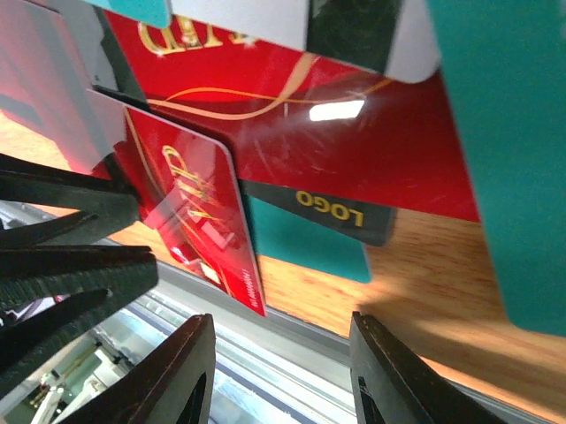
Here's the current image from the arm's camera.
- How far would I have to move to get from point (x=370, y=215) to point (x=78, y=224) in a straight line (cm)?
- 10.9 cm
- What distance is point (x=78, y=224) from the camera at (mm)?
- 127 mm
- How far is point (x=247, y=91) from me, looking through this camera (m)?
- 0.065 m
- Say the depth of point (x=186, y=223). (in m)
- 0.123 m
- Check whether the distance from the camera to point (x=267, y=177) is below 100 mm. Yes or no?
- yes
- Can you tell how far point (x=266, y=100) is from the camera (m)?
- 0.063 m
